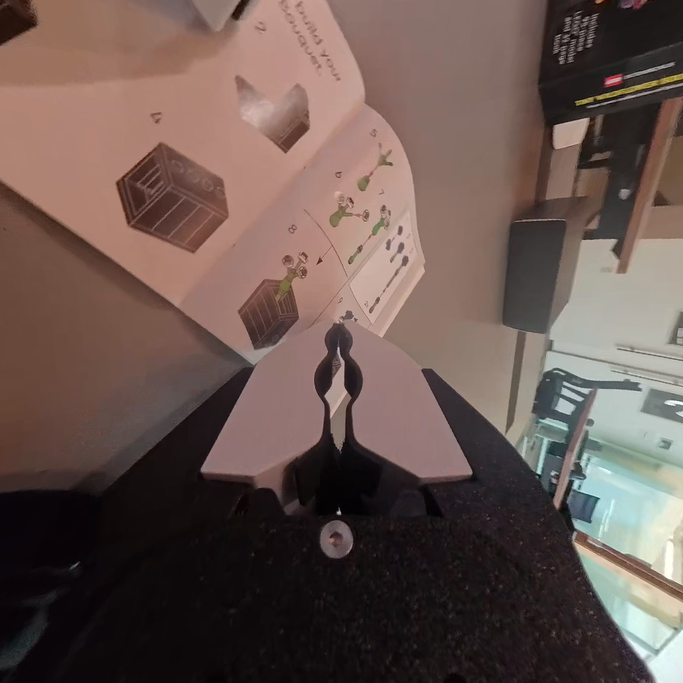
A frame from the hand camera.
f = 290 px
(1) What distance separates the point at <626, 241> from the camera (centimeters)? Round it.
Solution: 120 centimeters.
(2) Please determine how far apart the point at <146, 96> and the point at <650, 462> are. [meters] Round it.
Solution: 6.40 meters.
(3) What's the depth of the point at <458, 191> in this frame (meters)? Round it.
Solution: 0.21 meters.
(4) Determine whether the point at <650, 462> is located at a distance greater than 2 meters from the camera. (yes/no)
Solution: Yes.
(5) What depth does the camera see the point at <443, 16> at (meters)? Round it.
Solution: 0.15 meters.
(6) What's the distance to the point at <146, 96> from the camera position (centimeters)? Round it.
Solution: 8 centimeters.
